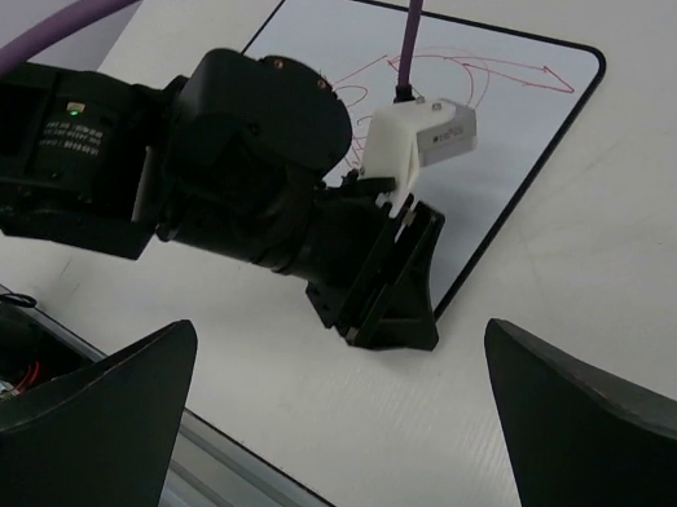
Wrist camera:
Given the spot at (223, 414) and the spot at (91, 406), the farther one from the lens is the spot at (223, 414).
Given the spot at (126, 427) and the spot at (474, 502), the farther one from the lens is the spot at (474, 502).
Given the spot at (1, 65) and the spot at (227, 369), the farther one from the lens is the spot at (227, 369).
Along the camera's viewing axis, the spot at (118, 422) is 3.8 inches out.
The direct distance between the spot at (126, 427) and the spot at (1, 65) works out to 7.6 inches.
